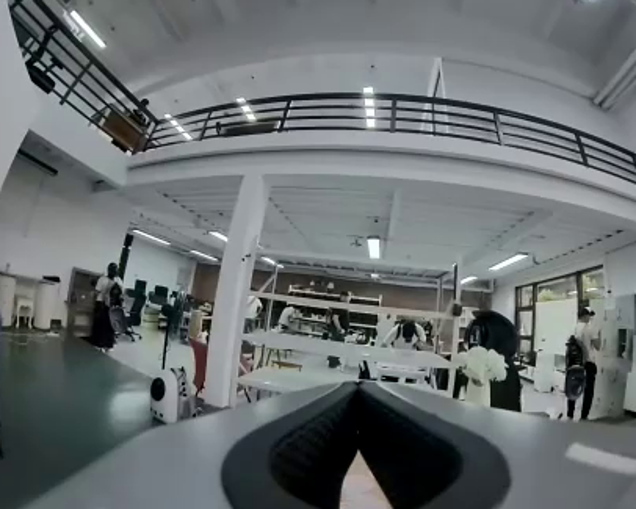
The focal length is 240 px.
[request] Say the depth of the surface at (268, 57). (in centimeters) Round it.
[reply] 350 cm.
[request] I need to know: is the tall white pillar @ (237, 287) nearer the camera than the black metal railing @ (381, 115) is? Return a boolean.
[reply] True
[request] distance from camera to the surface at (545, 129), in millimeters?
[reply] 2090 mm.
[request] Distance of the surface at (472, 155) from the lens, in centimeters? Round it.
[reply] 188 cm.
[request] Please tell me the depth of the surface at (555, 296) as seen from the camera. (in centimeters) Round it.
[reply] 383 cm.
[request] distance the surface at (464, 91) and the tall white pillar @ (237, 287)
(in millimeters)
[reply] 3842 mm.
